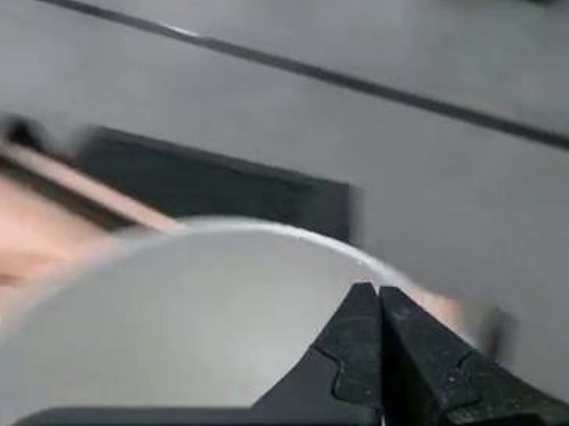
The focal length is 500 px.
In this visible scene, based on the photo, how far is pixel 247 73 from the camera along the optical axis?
2138 mm

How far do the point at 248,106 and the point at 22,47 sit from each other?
1.232 m

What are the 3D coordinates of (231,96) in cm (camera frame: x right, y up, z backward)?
(-20.5, 46.5, -204.9)

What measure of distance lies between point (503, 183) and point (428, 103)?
0.475 m

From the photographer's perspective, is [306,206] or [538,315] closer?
[306,206]

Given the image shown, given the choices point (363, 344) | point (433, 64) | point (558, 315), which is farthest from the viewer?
point (433, 64)

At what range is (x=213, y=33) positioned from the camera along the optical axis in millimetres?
2372

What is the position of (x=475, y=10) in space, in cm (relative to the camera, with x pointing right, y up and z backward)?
(86.4, 91.9, -221.1)

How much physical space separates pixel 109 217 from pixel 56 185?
0.298 feet

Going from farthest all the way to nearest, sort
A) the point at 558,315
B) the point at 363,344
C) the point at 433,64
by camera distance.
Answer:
the point at 433,64 → the point at 558,315 → the point at 363,344

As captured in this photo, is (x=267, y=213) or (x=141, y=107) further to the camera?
(x=141, y=107)

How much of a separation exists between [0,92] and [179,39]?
78.4cm

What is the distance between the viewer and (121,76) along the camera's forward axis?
2230mm

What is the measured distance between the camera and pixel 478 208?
150.2 cm

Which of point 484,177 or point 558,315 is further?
point 484,177

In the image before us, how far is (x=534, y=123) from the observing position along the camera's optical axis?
169.9cm

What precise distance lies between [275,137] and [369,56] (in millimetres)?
600

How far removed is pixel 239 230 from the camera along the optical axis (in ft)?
0.611

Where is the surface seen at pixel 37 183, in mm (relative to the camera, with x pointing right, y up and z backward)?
(-289, 35, -620)

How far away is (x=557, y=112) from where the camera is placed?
5.622 ft

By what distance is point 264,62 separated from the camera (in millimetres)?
2176

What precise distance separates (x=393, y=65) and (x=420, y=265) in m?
0.987

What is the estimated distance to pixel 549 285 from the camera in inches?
50.80
